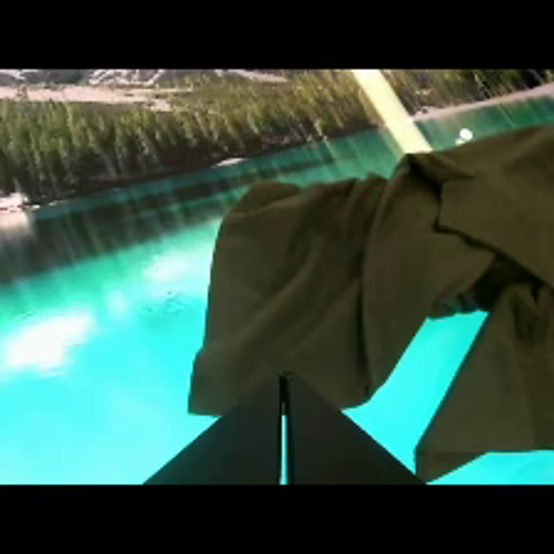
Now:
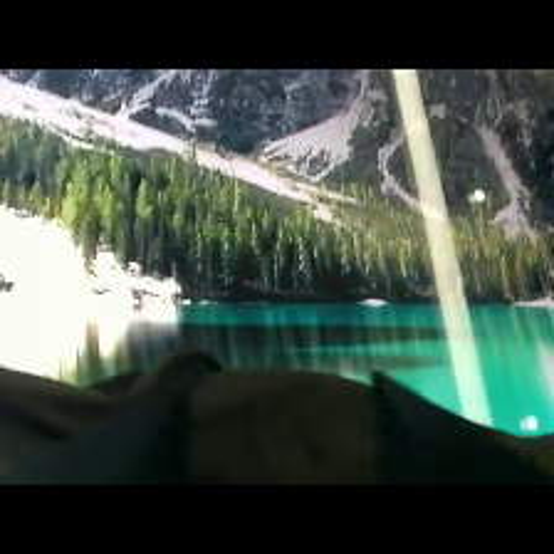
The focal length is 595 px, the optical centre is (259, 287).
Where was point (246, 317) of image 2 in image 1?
[99, 200]
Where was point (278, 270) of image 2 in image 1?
[122, 160]
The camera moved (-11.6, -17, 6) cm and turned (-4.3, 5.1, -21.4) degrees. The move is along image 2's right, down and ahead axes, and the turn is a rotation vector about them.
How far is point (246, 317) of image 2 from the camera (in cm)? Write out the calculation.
Match in image 1: (99, 200)
Lens distortion: small
With the camera's turn undone = (99, 200) rotated by (4.3, -5.1, 21.4) degrees = (92, 87)
Shift in y = 87 - 317 = -230 px
Pixels from centre = 87 - 287 = -200 px
Depth = (focal length · move down - pixels from centre · move ahead) / shift = (595 · (-17) - (-200) · 6) / (-230) = (-10115 - (-1200)) / (-230) = -8915 / (-230) = 38.8 cm
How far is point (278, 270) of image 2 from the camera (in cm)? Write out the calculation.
Match in image 1: (122, 160)
Lens distortion: small
With the camera's turn undone = (122, 160) rotated by (4.3, -5.1, 21.4) degrees = (130, 57)
Shift in y = 57 - 270 = -213 px
Pixels from centre = 57 - 287 = -230 px
Depth = (focal length · move down - pixels from centre · move ahead) / shift = (595 · (-17) - (-230) · 6) / (-213) = (-10115 - (-1380)) / (-213) = -8735 / (-213) = 41.0 cm
